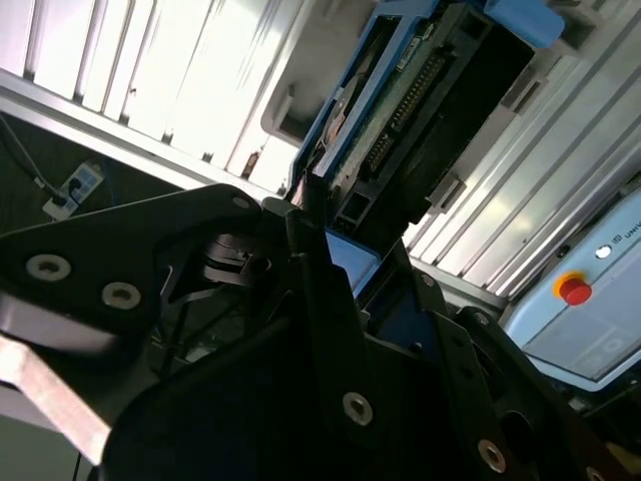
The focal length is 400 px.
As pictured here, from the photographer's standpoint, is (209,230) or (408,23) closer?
(209,230)

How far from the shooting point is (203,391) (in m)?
0.065

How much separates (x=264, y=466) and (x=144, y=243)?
0.165 feet

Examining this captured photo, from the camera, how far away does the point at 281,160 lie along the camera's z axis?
1.284ft

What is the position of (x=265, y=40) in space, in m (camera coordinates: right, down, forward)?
(-0.045, -0.167, 0.334)

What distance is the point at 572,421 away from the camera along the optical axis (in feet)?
0.305

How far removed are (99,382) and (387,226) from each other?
0.316ft

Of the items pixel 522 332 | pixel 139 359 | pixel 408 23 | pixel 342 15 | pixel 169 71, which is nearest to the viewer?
pixel 139 359

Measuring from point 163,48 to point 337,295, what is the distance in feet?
1.068

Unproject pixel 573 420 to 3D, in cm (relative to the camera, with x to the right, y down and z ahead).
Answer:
(6.1, 4.4, 9.3)

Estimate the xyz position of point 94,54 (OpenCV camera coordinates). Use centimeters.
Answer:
(-19.0, -15.5, 33.2)

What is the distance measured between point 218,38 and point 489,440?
34.9cm

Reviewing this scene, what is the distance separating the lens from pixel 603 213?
41.7 centimetres

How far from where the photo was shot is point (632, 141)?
40.2 cm

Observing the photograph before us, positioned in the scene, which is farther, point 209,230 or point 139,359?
point 209,230

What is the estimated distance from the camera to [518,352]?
0.113 m

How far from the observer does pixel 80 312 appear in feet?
0.210

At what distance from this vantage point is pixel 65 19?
317 mm

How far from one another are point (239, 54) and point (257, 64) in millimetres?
17

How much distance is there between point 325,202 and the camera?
0.140m

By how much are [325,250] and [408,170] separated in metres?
0.041

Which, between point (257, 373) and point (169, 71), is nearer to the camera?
point (257, 373)

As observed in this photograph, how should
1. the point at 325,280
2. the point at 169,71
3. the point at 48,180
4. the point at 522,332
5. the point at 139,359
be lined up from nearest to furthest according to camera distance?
1. the point at 139,359
2. the point at 325,280
3. the point at 169,71
4. the point at 522,332
5. the point at 48,180
